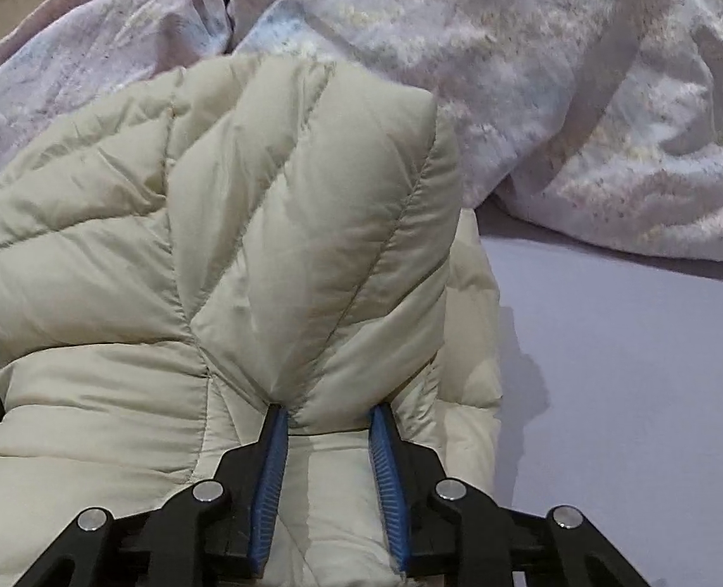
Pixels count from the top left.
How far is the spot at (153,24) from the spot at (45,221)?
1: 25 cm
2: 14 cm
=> 1: 25 cm
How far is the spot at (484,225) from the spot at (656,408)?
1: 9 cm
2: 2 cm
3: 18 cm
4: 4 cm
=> 3: 18 cm
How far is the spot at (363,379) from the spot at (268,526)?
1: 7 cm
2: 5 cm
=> 2: 5 cm
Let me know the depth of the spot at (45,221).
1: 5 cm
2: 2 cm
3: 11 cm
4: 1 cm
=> 3: 11 cm
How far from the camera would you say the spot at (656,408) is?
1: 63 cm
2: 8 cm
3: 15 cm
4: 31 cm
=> 3: 15 cm
